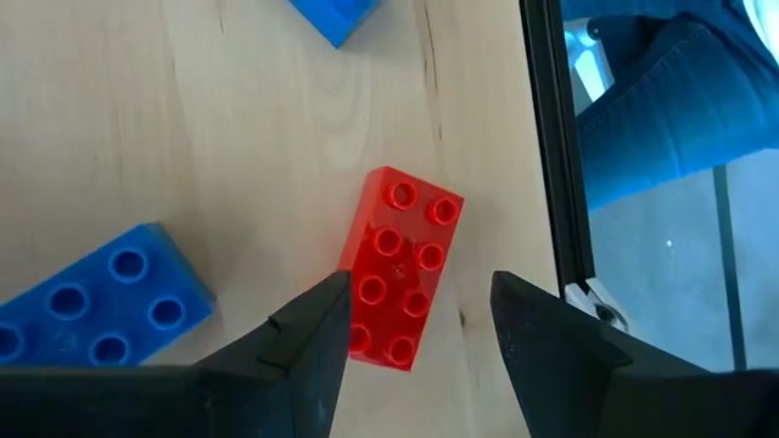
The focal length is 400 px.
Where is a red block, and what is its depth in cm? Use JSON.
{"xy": [402, 268], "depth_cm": 13.0}
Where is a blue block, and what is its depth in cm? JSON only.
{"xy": [93, 303], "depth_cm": 10.0}
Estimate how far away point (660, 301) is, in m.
1.22
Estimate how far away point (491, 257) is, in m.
0.16
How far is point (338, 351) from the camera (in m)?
0.09
